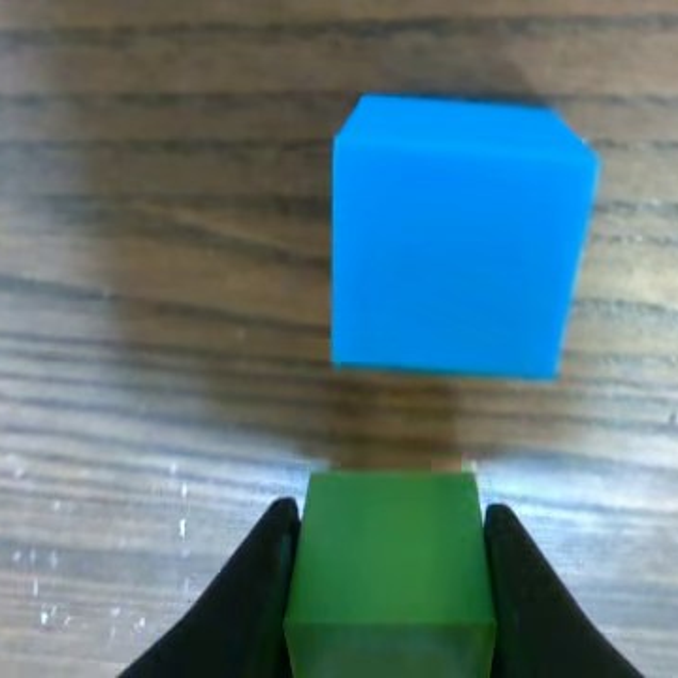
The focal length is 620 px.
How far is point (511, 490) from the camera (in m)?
0.115
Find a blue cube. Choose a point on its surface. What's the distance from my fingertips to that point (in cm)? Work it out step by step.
Where the fingertips would meet: at (400, 535), depth ≈ 9.9 cm
Blue cube: at (466, 177), depth ≈ 6.2 cm
Forward = object depth - fingertip depth = 6.2 - 9.9 = -3.7 cm
Right of the fingertips ≈ 0.7 cm
Down from the fingertips ≈ -4.7 cm
Distance = √(forward² + right² + down²) = √((-3.7)² + 0.7² + (-4.7)²) = 6.0 cm
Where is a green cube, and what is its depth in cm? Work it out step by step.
Position in the image: (390, 596)
Edges: (292, 575), (488, 575)
Size in pixels = 488 - 292 = 196 px
Physical size ≈ 2.6 cm
Depth = focal length · physical size / size in pixels = 620 · 2.6 / 196 = 8.2 cm
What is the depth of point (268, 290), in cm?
9.7
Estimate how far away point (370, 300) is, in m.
0.069
